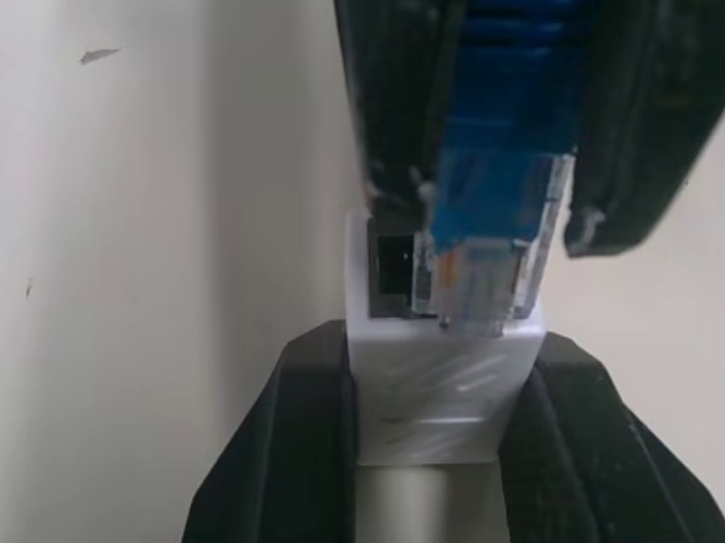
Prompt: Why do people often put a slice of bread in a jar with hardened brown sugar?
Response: The sugar takes up moisture from the bread and becomes soft again.

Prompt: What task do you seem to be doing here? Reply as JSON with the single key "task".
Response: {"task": "plugging a blue cable's clear connector into a white coupler"}

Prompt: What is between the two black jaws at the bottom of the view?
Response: a white block-shaped piece

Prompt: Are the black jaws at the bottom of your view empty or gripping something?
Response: gripping something

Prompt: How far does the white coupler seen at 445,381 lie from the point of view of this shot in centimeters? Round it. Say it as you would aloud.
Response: eight centimetres

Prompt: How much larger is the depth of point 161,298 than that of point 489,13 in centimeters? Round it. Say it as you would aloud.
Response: five centimetres

